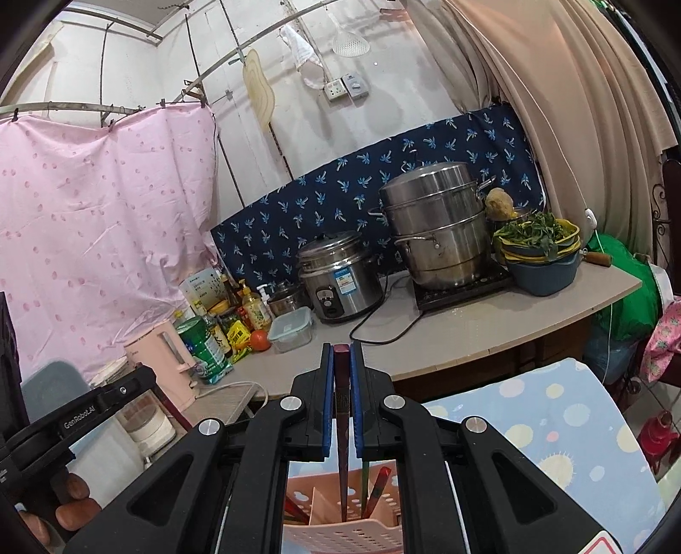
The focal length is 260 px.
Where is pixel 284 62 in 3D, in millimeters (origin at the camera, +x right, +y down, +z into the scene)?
(-279, -1067, 899)

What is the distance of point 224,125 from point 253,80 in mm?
363

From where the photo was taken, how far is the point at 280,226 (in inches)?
42.53

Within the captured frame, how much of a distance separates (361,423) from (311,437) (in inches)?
0.61

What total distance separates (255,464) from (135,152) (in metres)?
1.227

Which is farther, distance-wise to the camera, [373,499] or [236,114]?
[236,114]

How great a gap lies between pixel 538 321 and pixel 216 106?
1.579m

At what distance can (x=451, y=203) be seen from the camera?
58.5 centimetres

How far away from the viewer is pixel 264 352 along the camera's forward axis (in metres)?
0.856

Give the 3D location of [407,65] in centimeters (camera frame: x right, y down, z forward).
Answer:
(28.7, -97.4, 83.3)

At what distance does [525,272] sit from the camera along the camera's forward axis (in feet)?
1.718

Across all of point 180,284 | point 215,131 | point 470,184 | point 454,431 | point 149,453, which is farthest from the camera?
point 215,131

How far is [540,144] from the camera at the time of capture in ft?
2.078

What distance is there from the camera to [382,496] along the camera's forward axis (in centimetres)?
22.9

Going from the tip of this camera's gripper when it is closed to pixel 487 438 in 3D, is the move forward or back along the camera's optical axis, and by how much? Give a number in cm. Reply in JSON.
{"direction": "back", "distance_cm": 7.4}

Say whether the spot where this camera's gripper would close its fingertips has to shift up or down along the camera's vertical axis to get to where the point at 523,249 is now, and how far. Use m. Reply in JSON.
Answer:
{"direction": "up", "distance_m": 0.120}

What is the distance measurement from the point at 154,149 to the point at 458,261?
1.215m

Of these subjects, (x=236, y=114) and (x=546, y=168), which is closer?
(x=546, y=168)

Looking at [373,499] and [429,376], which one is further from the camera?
[429,376]

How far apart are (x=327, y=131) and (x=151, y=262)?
90.3cm

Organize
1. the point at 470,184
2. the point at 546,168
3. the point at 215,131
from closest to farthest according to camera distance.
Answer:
1. the point at 470,184
2. the point at 546,168
3. the point at 215,131

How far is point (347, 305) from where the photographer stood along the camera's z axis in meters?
0.815

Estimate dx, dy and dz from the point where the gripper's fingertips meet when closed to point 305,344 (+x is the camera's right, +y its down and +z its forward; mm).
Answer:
(-117, 145, 676)

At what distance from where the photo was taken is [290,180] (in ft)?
3.628

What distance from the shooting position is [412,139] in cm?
85.5

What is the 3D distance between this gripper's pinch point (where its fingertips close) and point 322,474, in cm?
18.6

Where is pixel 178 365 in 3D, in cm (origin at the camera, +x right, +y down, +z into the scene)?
(-46.5, 22.2, 61.9)
